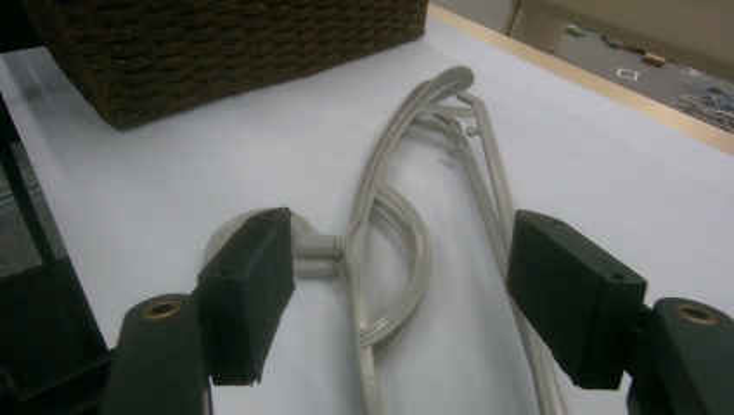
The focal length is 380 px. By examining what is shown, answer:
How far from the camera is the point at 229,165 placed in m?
0.295

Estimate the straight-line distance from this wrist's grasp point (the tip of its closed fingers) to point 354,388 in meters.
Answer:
0.113

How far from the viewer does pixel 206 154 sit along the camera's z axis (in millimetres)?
301

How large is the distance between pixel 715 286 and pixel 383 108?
11.29 inches

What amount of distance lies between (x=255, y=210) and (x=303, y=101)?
0.145 meters

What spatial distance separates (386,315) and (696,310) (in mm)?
148

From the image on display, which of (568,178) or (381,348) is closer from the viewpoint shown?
(381,348)

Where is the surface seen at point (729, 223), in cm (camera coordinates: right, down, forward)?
(28.0, 1.2, 28.7)

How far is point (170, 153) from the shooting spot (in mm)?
299

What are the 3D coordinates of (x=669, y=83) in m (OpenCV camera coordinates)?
(1.483, -0.612, 1.821)

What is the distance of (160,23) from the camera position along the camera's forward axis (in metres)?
0.285

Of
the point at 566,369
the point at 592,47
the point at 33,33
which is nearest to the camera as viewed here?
the point at 566,369

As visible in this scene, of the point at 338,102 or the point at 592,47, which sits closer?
the point at 338,102

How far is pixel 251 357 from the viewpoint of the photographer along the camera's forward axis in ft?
0.235

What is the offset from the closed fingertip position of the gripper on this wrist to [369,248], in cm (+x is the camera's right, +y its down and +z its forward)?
(-0.6, 1.8, 13.7)

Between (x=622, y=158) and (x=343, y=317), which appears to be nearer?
(x=343, y=317)

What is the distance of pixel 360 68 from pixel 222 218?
246 millimetres

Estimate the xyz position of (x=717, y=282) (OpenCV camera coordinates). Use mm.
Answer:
(234, 49, 248)

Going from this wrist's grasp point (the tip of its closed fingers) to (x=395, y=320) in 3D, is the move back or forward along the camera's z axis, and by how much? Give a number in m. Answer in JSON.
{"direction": "forward", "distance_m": 0.087}

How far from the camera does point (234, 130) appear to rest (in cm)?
32.5

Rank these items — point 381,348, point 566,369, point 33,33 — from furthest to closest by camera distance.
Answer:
point 33,33, point 381,348, point 566,369

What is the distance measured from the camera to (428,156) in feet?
1.047

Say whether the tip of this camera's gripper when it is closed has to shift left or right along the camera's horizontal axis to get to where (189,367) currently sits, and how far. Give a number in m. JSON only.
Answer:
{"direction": "left", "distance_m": 0.034}

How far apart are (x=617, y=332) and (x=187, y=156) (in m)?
0.302

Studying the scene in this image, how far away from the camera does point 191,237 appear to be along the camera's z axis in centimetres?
24.5

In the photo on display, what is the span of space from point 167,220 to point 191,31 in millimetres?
159

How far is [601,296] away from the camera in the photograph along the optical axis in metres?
0.070
